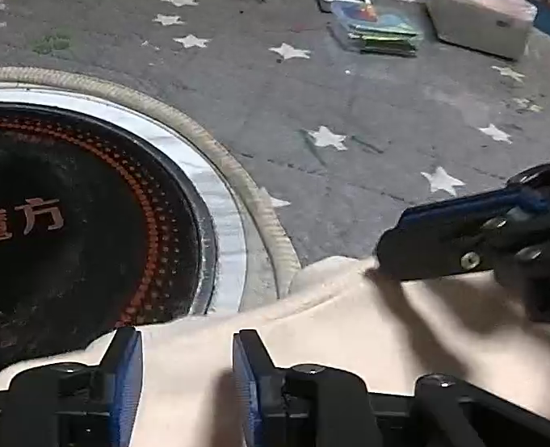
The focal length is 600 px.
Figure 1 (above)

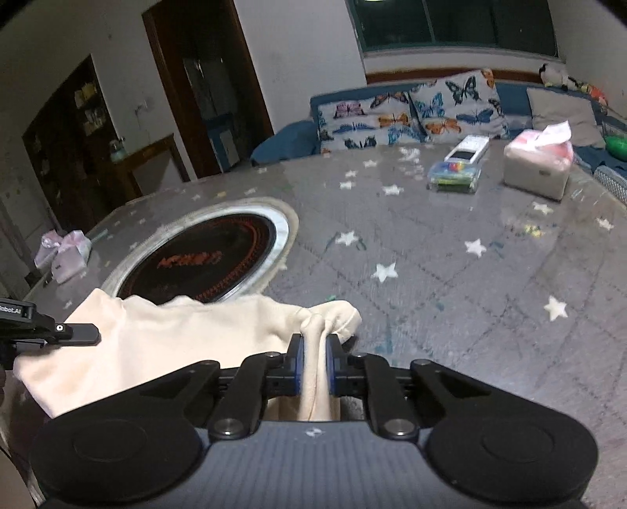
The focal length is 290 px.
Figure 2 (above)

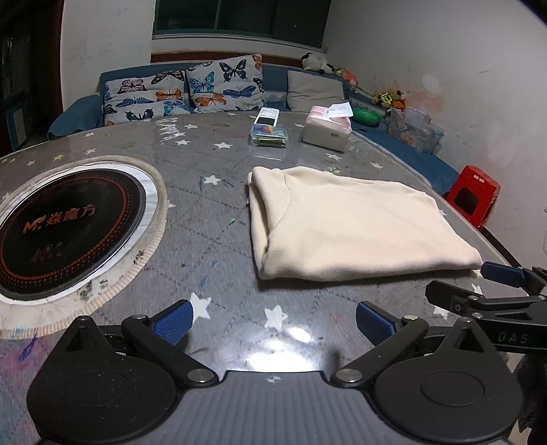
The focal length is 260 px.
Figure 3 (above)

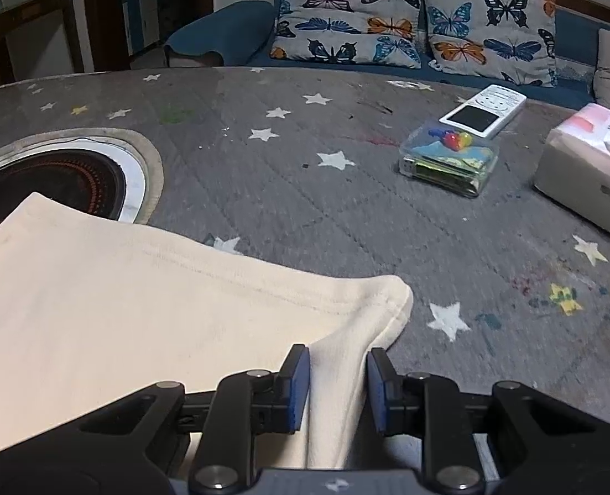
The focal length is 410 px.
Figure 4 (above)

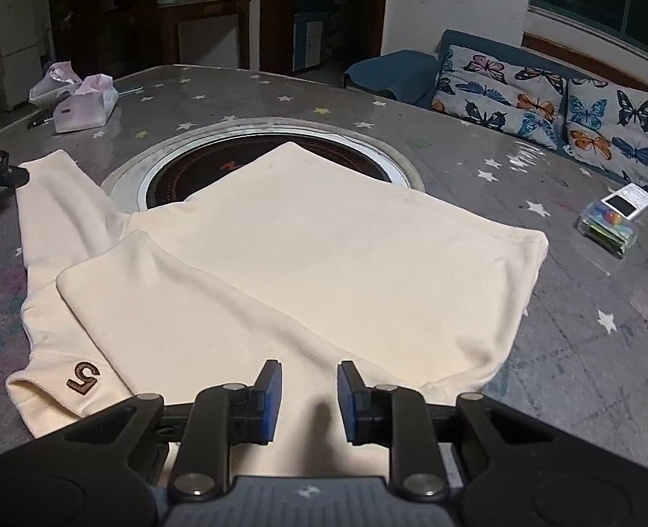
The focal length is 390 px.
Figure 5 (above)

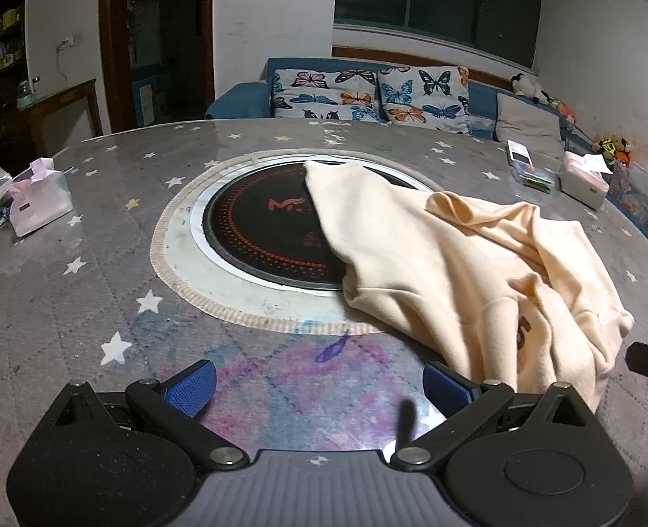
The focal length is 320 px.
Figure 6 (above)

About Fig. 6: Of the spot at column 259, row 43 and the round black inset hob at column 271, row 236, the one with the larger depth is the spot at column 259, row 43.
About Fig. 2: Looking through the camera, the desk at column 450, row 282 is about 21.2 cm away.
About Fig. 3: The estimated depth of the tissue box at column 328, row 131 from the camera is 44.0 cm.
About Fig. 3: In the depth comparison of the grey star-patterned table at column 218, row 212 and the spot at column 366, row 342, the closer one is the spot at column 366, row 342.
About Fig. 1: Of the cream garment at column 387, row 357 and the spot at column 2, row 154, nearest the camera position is the cream garment at column 387, row 357.
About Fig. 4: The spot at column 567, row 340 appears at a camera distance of 18.0 cm.
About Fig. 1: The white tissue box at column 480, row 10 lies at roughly 48.1 cm from the camera.
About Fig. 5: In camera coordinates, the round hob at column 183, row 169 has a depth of 38.4 cm.
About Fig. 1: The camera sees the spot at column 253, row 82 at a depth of 37.7 cm.
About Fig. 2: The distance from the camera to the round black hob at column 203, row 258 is 34.9 cm.
